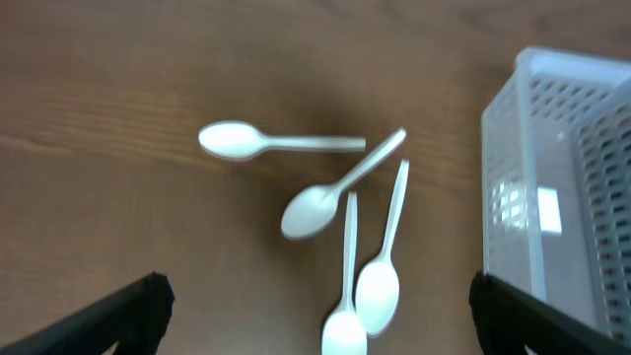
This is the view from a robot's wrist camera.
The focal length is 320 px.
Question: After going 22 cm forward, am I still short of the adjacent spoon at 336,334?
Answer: no

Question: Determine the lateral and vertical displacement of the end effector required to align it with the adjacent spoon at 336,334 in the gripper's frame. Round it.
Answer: 2 cm to the right and 17 cm down should do it.

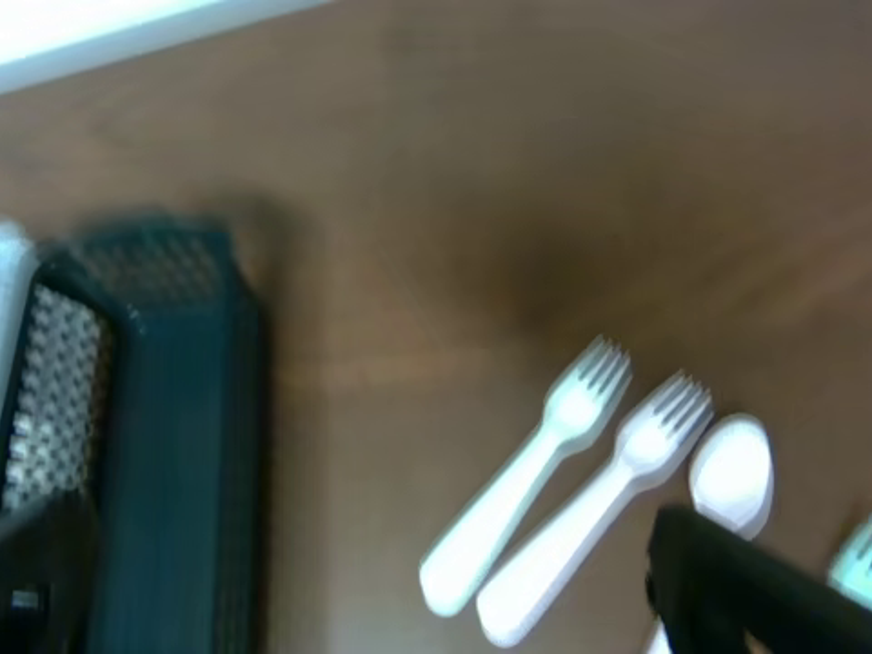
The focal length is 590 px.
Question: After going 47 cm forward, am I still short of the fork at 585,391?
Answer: no

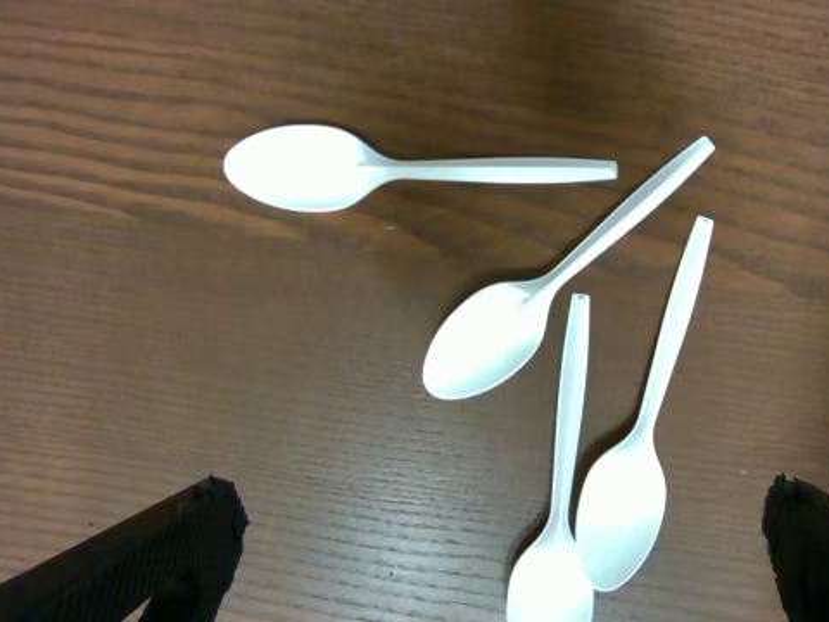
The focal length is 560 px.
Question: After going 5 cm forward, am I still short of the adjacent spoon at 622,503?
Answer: yes

